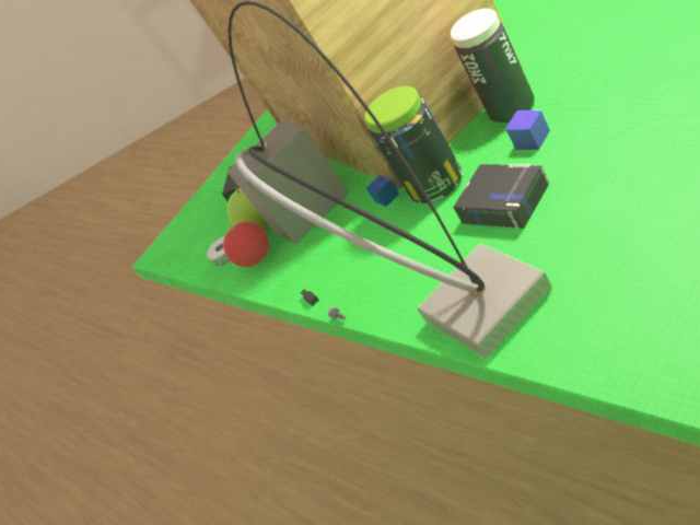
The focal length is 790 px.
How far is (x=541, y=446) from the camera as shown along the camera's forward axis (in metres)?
1.594

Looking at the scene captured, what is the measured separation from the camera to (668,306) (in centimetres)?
73.1

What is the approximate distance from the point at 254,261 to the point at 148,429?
52.42 inches

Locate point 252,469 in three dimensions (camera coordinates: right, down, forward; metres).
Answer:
(-0.240, 0.508, 1.943)

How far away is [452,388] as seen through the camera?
1806 millimetres

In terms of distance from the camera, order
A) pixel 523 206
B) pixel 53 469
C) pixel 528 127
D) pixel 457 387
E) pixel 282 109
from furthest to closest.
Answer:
1. pixel 53 469
2. pixel 457 387
3. pixel 282 109
4. pixel 528 127
5. pixel 523 206

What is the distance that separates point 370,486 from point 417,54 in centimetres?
105.1

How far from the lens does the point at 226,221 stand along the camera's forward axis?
1.234 meters

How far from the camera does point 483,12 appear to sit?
0.981m

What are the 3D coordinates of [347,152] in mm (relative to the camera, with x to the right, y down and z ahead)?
(-4, -155, 1119)

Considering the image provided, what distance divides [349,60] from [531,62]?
30.1 cm

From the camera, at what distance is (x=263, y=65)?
3.639 ft

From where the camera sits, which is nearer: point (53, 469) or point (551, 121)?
point (551, 121)

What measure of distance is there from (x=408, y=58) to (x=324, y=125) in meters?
0.167

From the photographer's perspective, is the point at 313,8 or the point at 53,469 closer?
the point at 313,8

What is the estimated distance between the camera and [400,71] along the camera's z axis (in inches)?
39.26

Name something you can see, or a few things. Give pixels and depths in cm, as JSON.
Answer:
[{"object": "jar", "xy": [415, 144], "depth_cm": 94.3}, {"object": "block", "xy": [527, 130], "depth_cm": 95.7}, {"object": "cube", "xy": [383, 190], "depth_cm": 104.0}, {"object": "box", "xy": [502, 195], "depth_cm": 90.3}]

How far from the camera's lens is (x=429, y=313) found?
0.839 metres
